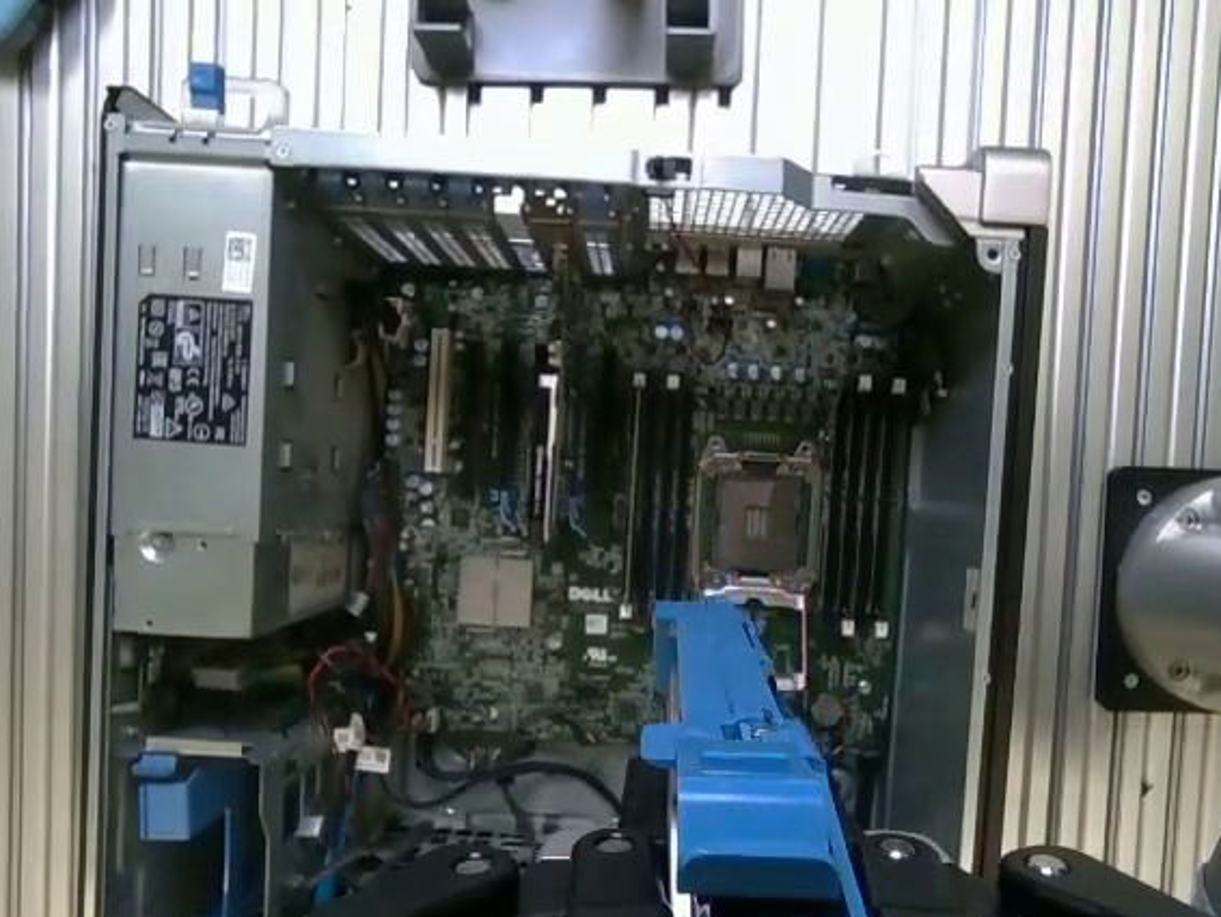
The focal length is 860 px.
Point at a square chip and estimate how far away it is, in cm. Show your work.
Location: (758, 505)
Edge pixels: (754, 572), (761, 475)
Size in pixels = √((761 - 754)² + (572 - 475)²) = 97 px
Real size ≈ 6.0 cm
Distance = focal length × real size / size in pixels = 860 × 6.0 / 97 = 53.2 cm
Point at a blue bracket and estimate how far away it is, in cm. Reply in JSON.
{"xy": [758, 829], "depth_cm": 11.0}
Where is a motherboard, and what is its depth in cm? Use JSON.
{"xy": [609, 452], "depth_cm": 52.6}
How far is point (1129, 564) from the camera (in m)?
0.551
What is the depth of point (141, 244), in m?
0.371
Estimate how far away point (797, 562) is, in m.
0.527
